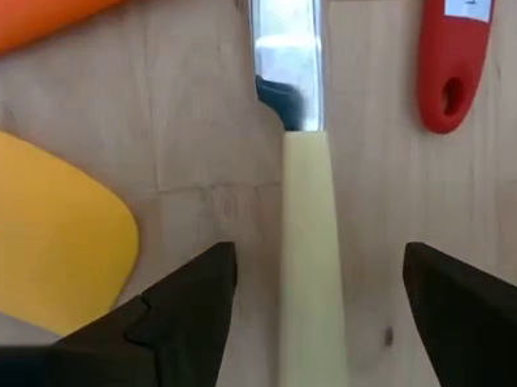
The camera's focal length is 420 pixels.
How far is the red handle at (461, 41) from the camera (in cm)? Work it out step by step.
Physical span ≈ 1.7 cm
Opposite edges: (420, 35), (488, 45)
Apparent span = √((488 − 420)² + (45 − 35)²) = 69 px
Depth = focal length × physical span ÷ apparent span = 420 × 1.7 ÷ 69 = 10.3 cm
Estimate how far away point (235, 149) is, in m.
0.10
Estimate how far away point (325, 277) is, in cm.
9.7
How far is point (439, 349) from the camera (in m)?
0.09
